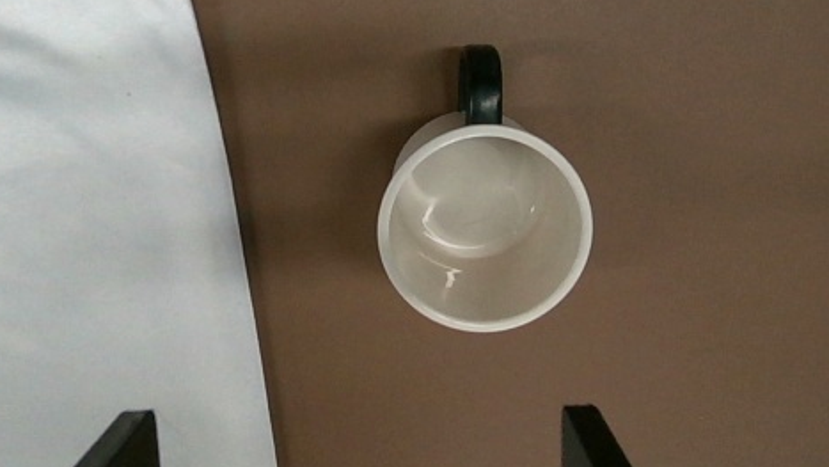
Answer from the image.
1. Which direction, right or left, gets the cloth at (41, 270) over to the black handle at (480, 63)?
right
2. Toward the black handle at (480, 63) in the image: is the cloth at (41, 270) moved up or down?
up
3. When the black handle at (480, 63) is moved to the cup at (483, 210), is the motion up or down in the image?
down
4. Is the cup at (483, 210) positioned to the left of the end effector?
no
